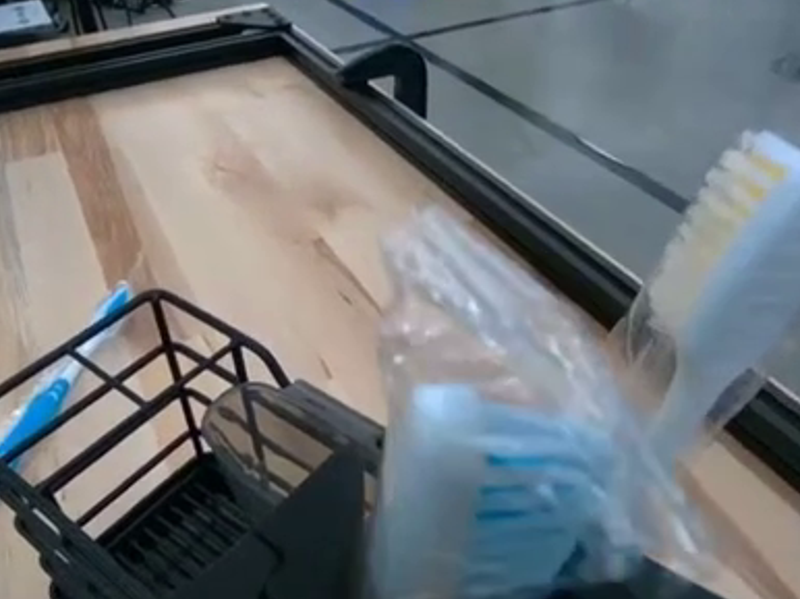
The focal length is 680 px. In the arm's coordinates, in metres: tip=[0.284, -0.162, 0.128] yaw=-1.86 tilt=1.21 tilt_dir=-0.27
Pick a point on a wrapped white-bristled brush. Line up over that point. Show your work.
Wrapped white-bristled brush: pixel (755, 214)
Going straight down, the gripper lands: below the picture
Error right in the picture ≈ 0.040 m
Error up in the picture ≈ 0.000 m
Picture right, in the arm's axes = (cos(yaw), sin(yaw)) = (cos(-1.86), sin(-1.86)) = (-0.285, -0.958)
Picture up, in the arm's axes = (-sin(yaw), cos(yaw)) = (0.958, -0.285)
Move = error right · picture right + error up · picture up = 0.040 · (-0.285, -0.958) + 0.000 · (0.958, -0.285) = (-0.011, -0.038) m
Goal = tip + move = (0.284, -0.162) + (-0.011, -0.038) = (0.273, -0.200) m
Distance to move = √((-0.011)² + (-0.038)²) = 0.040 m
Lined up to begin with (within 0.02 m)? 0.040 ≥ 0.02, so no
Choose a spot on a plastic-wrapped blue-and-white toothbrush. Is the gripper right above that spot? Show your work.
Plastic-wrapped blue-and-white toothbrush: pixel (452, 473)
Going straight down, the gripper lands: below the picture
Error right in the picture ≈ 0.001 m
Error up in the picture ≈ -0.028 m (as if seen from straight overhead; perspective puts the point's pixel above the landing spot)
Picture right, in the arm's axes = (cos(yaw), sin(yaw)) = (cos(-1.86), sin(-1.86)) = (-0.285, -0.958)
Picture up, in the arm's axes = (-sin(yaw), cos(yaw)) = (0.958, -0.285)
Move = error right · picture right + error up · picture up = 0.001 · (-0.285, -0.958) + (-0.028) · (0.958, -0.285) = (-0.027, 0.007) m
Goal = tip + move = (0.284, -0.162) + (-0.027, 0.007) = (0.257, -0.155) m
Distance to move = √((-0.027)² + 0.007²) = 0.028 m
Lined up (within 0.02 m)? 0.028 ≥ 0.02, so no
